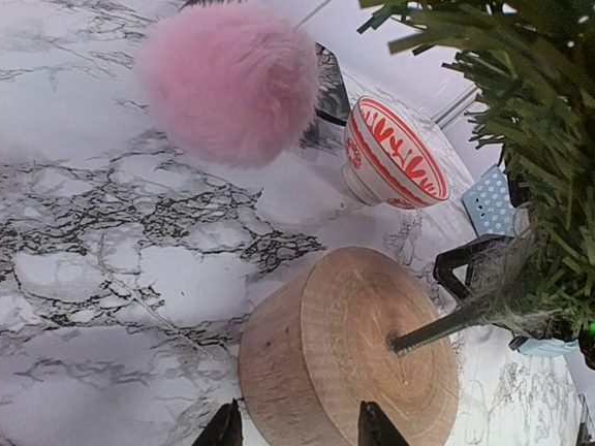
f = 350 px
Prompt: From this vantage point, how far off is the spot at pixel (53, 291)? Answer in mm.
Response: 116 mm from the camera.

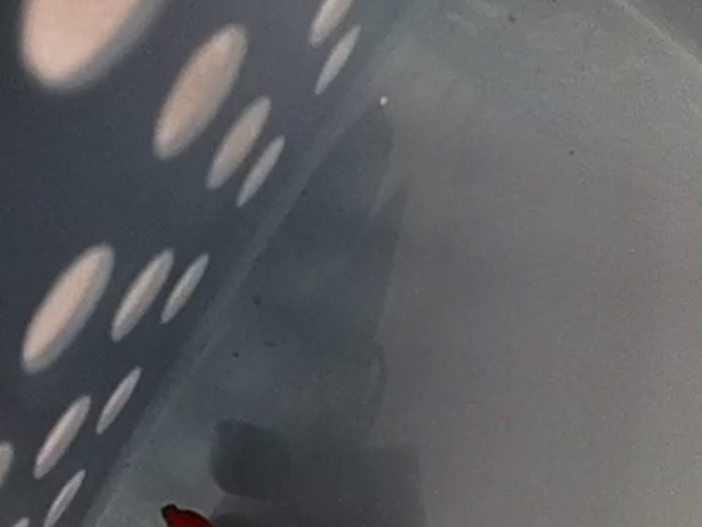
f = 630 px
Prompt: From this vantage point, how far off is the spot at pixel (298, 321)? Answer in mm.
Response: 89 mm from the camera.

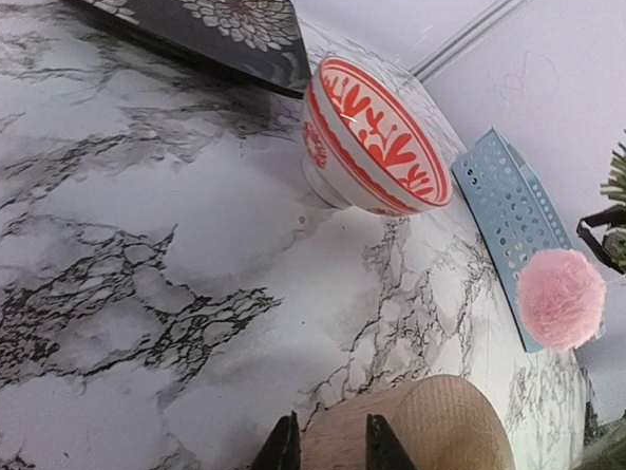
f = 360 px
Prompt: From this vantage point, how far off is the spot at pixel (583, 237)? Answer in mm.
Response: 272 mm from the camera.

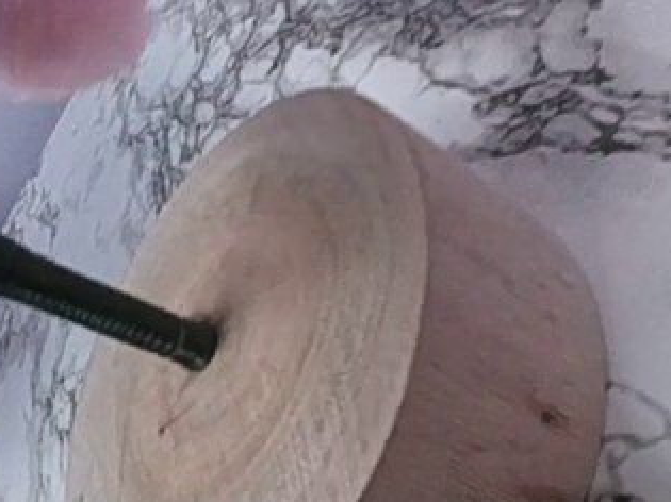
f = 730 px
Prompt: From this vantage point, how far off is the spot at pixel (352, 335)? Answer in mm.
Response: 99 mm from the camera.

